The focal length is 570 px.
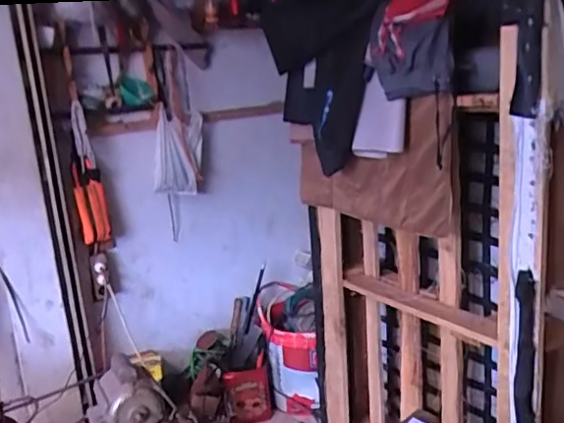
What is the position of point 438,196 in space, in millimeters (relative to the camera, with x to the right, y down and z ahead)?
(379, -37, 1376)

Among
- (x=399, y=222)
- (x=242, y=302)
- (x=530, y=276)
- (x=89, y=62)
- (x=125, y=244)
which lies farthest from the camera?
(x=242, y=302)

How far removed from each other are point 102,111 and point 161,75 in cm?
21.2

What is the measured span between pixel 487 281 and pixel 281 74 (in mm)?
805

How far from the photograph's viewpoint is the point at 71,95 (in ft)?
5.499

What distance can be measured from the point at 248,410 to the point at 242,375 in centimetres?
13.3

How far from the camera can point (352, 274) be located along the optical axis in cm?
177.2

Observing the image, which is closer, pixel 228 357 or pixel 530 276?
pixel 530 276

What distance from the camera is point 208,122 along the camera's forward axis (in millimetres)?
1913

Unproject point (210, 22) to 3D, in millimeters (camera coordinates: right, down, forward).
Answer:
(-212, -564, 1696)

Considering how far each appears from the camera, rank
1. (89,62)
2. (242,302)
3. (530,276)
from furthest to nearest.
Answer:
(242,302)
(89,62)
(530,276)

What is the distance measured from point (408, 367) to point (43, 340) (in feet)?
3.617

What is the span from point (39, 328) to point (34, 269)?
0.178 m

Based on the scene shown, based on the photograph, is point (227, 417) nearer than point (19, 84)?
No

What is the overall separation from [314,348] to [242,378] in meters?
0.289

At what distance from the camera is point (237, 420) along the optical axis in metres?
2.035

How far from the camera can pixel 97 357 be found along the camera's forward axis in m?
1.782

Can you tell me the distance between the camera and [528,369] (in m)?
1.272

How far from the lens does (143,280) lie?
1973 mm

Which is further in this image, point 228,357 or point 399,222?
point 228,357

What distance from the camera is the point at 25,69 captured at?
1586 millimetres

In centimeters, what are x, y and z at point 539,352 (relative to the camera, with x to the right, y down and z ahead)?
(56.8, 31.0, 125.2)

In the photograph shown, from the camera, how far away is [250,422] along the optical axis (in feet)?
6.701
